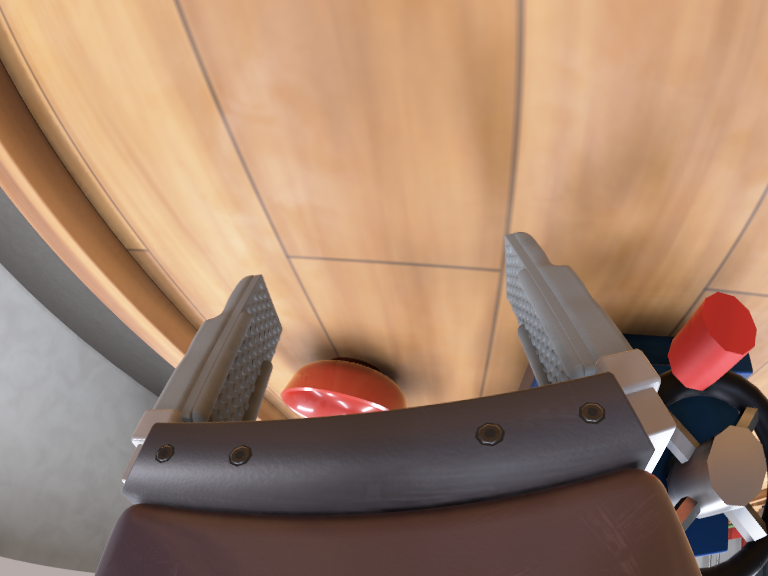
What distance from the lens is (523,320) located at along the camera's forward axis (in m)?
0.130

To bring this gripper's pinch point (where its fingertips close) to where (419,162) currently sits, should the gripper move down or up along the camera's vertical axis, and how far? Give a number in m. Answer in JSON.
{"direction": "up", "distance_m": 0.049}

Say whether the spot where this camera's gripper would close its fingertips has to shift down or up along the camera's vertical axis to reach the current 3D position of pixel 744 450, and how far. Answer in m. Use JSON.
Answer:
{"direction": "down", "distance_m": 0.069}

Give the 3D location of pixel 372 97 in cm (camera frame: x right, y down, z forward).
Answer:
(-0.4, -6.9, 13.2)

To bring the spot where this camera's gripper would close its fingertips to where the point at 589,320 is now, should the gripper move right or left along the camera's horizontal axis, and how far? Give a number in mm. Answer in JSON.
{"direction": "right", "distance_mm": 51}

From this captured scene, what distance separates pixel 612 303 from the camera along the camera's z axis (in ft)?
0.636

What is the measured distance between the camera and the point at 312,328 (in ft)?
0.950

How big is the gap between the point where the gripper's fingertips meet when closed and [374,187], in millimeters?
45

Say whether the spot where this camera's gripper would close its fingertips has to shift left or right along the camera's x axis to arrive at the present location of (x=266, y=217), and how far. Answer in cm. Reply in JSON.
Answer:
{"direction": "left", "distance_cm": 6.3}

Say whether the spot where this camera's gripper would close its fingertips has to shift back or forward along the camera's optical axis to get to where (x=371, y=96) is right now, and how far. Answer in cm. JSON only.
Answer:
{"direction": "back", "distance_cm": 2.2}

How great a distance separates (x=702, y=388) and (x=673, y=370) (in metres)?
0.014

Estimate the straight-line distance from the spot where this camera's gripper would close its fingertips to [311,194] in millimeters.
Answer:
60

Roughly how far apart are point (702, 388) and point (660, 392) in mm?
42

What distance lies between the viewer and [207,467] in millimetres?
61

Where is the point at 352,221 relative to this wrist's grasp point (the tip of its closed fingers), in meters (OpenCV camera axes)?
(-0.016, -0.031, 0.034)

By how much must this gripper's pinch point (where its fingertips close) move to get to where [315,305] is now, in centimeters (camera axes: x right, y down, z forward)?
(-4.7, 1.3, 10.7)

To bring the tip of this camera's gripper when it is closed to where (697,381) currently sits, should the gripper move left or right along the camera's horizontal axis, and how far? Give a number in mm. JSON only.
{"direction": "right", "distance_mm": 107}

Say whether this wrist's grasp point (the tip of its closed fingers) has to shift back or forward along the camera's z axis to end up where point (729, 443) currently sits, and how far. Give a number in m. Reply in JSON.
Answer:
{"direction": "back", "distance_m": 0.046}

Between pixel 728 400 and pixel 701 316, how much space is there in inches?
3.79

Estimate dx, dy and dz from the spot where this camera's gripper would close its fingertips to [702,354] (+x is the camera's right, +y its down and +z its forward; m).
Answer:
(0.101, 0.023, -0.058)
